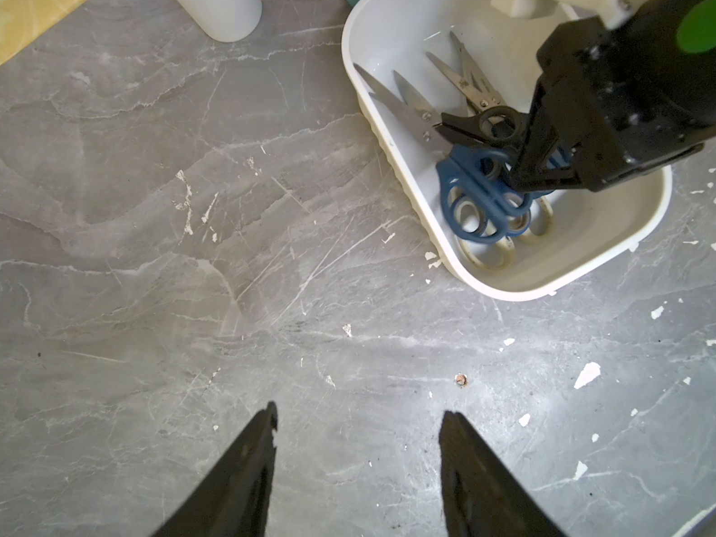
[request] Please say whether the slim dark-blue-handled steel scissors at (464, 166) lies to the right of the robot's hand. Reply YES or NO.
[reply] YES.
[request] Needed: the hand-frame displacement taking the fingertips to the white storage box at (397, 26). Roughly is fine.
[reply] Travel 4 centimetres to the right, 14 centimetres up and 26 centimetres forward.
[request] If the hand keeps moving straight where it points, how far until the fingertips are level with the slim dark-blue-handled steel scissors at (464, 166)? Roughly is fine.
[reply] About 18 centimetres, forward only.
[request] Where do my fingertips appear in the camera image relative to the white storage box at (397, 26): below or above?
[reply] The fingertips appear below the white storage box at (397, 26) in the camera image.
